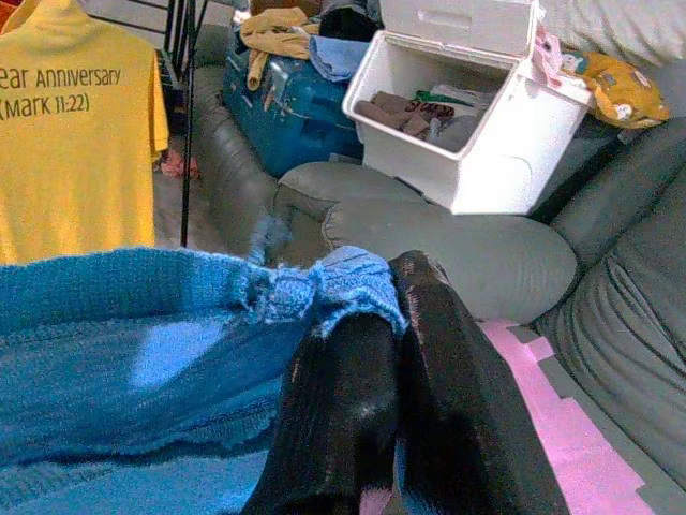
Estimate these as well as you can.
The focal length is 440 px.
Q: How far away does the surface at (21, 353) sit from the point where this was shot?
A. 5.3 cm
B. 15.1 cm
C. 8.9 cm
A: C.
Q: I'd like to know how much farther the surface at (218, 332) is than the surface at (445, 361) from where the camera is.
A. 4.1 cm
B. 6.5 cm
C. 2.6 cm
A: C.
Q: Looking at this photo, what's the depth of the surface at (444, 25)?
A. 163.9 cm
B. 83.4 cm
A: B.
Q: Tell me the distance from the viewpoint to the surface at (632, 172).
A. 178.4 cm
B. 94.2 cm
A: B.
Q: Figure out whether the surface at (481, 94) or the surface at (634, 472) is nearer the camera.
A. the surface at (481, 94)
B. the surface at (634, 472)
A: B.
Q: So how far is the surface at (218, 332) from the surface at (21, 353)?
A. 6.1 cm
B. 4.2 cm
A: B.
